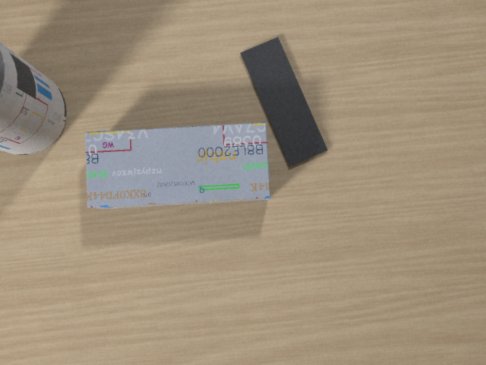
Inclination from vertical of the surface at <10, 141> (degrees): 0
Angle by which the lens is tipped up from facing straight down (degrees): 4
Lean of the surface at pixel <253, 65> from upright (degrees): 90
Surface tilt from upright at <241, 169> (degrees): 90
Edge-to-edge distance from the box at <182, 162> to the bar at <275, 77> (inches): 0.3
